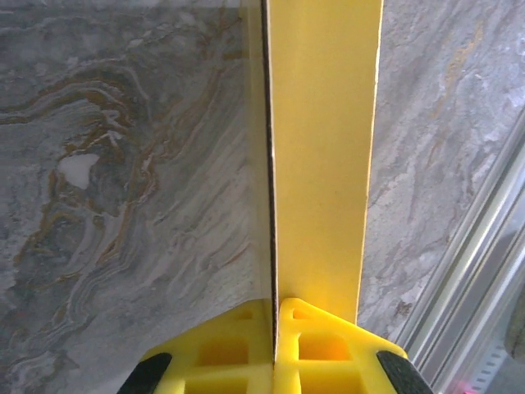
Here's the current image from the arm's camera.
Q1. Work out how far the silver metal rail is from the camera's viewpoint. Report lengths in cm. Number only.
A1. 30.5

